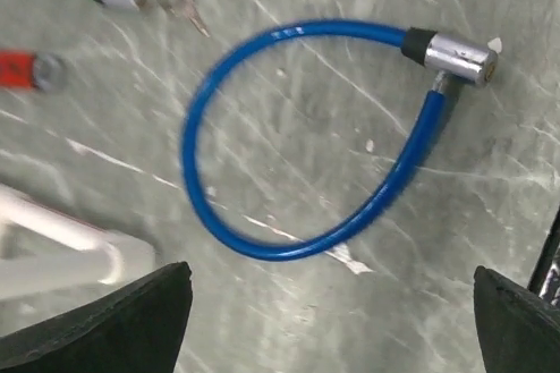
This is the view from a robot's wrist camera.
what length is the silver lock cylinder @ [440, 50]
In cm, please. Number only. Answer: 6.0
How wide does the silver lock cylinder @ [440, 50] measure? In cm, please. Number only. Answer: 2.2
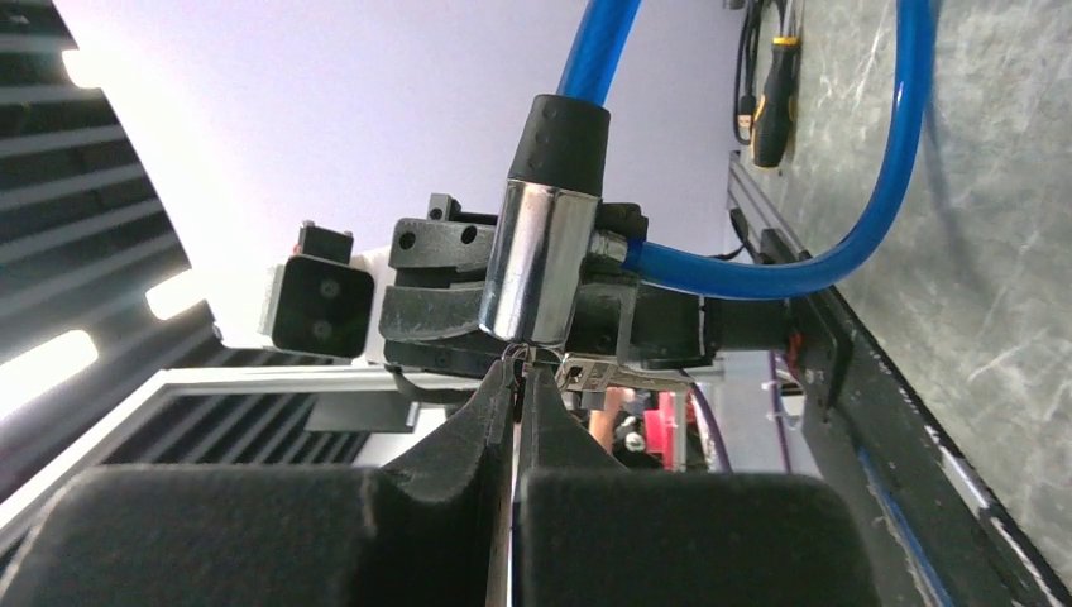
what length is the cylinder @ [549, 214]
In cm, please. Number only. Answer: 3.8
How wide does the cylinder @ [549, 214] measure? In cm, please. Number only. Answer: 2.2
